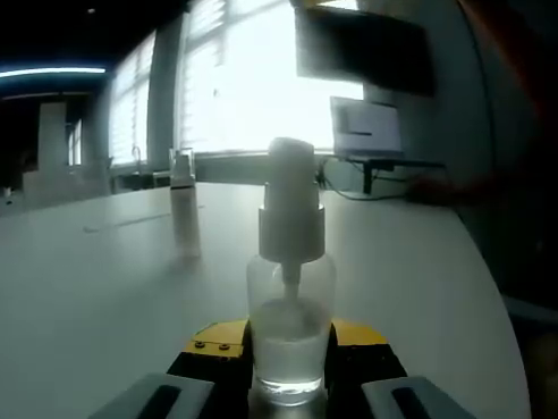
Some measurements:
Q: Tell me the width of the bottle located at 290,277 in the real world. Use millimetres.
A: 30 mm.
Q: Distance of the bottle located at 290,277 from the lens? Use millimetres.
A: 73 mm.
